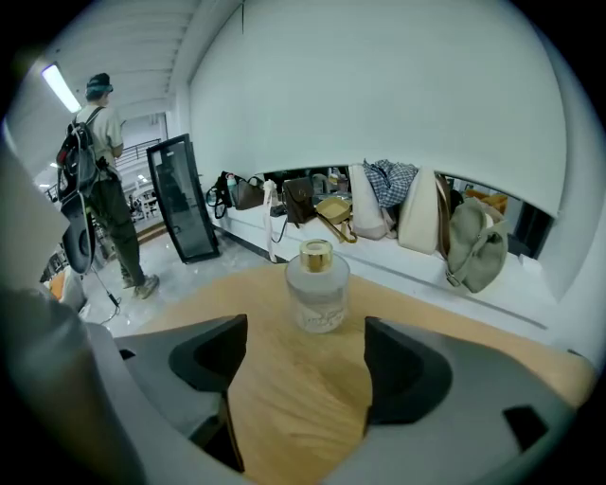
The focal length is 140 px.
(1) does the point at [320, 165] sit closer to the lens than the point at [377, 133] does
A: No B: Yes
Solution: A
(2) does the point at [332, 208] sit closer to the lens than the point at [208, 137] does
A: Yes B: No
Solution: A
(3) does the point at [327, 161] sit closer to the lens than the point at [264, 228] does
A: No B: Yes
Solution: B
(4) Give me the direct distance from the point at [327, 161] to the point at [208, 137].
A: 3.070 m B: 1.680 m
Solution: B
